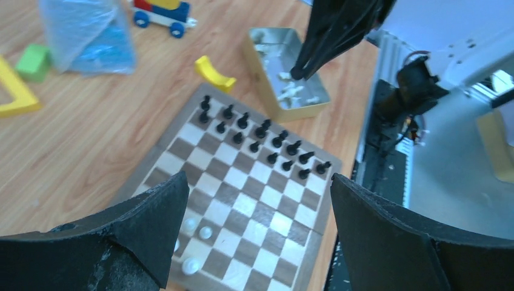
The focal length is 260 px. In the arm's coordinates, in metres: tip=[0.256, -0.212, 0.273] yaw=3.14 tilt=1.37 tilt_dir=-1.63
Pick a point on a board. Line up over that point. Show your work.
Board: at (263, 207)
Going straight down, the gripper lands at: (211, 237)
Gap right in the image ≈ 0.073 m
Gap up in the image ≈ 0.046 m
Image right, in the arm's axes = (cos(yaw), sin(yaw)) = (cos(3.14), sin(3.14)) = (-1.000, 0.002)
Image up, in the arm's axes = (-sin(yaw), cos(yaw)) = (-0.002, -1.000)
Move = gap right × image right + gap up × image up = 0.073 × (-1.000, 0.002) + 0.046 × (-0.002, -1.000) = (-0.073, -0.046) m
Target = tip + move = (0.256, -0.212) + (-0.073, -0.046) = (0.183, -0.258) m
Distance to move = √((-0.073)² + (-0.046)²) = 0.086 m
Lined up to begin with (within 0.02 m)? 0.086 ≥ 0.02, so no
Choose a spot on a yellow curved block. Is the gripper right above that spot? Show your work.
Yellow curved block: at (222, 82)
Going straight down, the gripper lands at: (211, 237)
Gap right in the image ≈ -0.005 m, ignoring height (the point only appears right of the landing spot because of the viewpoint)
Gap up in the image ≈ 0.270 m
Image right, in the arm's axes = (cos(yaw), sin(yaw)) = (cos(3.14), sin(3.14)) = (-1.000, 0.002)
Image up, in the arm's axes = (-sin(yaw), cos(yaw)) = (-0.002, -1.000)
Move = gap right × image right + gap up × image up = -0.005 × (-1.000, 0.002) + 0.270 × (-0.002, -1.000) = (0.004, -0.270) m
Target = tip + move = (0.256, -0.212) + (0.004, -0.270) = (0.260, -0.482) m
Distance to move = √(0.004² + (-0.270)²) = 0.270 m
Lined up (within 0.02 m)? 0.270 ≥ 0.02, so no
